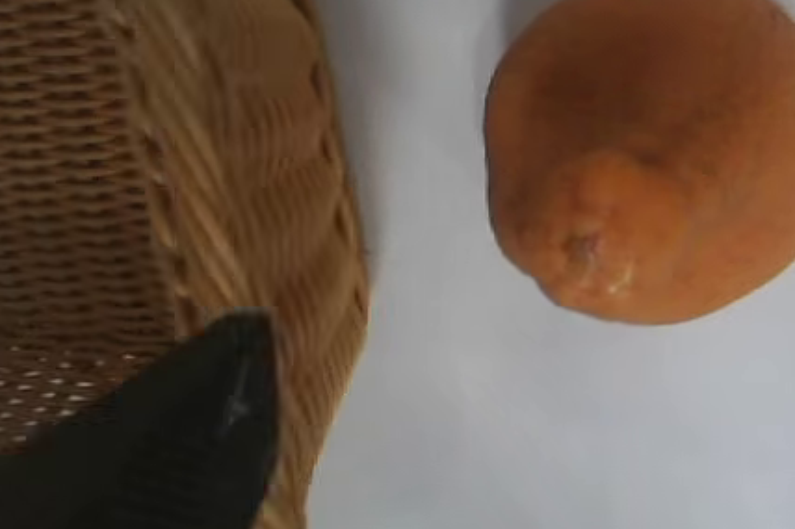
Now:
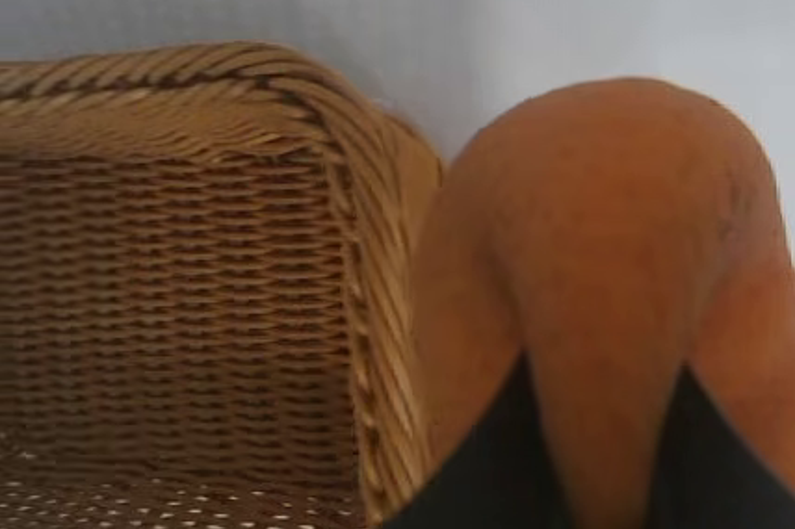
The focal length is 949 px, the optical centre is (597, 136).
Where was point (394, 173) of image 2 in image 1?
out of view
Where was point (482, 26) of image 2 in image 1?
out of view
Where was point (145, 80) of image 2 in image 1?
out of view
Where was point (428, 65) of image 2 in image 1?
out of view
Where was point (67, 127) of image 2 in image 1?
out of view
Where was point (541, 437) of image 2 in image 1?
on the gripper
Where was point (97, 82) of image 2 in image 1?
out of view
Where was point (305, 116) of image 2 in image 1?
out of view
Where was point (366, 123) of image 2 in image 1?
out of view
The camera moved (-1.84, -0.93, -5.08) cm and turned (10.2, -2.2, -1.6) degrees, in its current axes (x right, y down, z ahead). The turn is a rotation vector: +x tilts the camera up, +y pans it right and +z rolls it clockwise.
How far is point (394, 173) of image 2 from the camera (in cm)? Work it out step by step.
Match in image 1: out of view, so can't triangulate
Depth ~ 23.1 cm
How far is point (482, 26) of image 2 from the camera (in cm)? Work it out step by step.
Match in image 1: out of view, so can't triangulate
Depth ~ 30.9 cm
